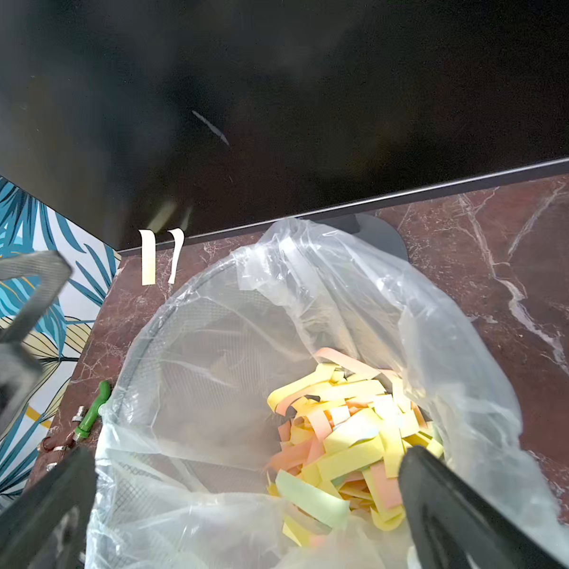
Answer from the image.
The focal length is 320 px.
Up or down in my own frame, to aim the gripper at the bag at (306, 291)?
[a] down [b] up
a
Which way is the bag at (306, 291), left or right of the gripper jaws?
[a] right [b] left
a
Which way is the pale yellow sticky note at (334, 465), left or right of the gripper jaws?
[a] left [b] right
b
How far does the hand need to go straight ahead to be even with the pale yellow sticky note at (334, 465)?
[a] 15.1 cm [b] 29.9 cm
a
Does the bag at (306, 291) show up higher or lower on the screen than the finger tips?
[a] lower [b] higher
b
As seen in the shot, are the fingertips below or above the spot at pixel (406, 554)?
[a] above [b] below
a
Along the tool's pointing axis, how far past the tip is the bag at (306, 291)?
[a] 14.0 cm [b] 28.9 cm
a
